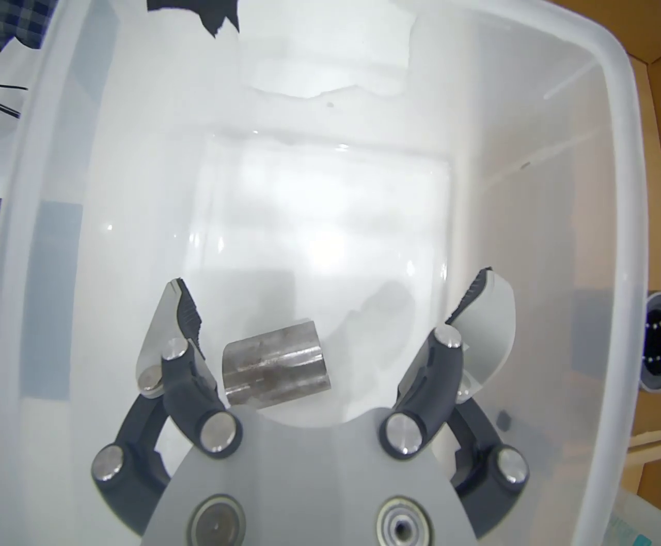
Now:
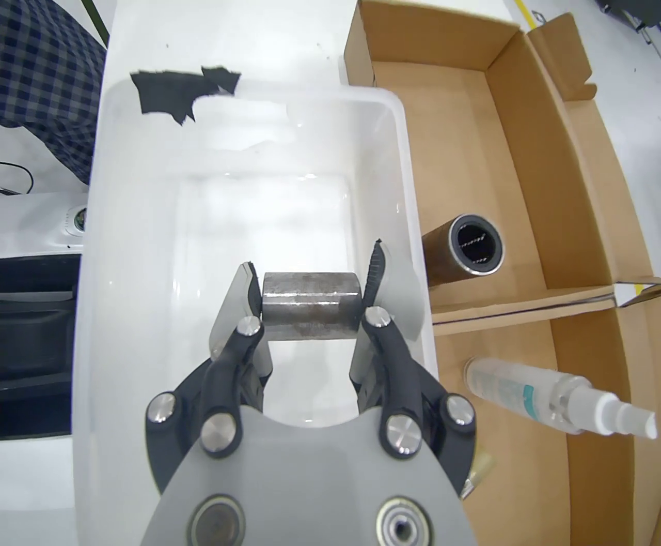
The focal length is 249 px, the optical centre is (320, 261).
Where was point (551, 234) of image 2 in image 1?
out of view
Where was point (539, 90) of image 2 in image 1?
out of view
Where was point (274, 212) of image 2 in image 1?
[338, 204]
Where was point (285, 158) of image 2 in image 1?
[369, 122]
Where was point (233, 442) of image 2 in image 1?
on the gripper
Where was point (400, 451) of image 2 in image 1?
on the gripper
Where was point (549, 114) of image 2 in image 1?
out of view
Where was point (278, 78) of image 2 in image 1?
out of view
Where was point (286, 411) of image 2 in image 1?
hidden
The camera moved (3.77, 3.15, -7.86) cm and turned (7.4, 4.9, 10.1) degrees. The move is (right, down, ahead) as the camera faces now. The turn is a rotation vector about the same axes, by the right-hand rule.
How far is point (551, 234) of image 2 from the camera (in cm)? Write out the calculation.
Match in image 1: out of view, so can't triangulate
Depth by eye ~ 25.1 cm
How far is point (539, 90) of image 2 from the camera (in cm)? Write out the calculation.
Match in image 1: out of view, so can't triangulate
Depth by eye ~ 24.9 cm
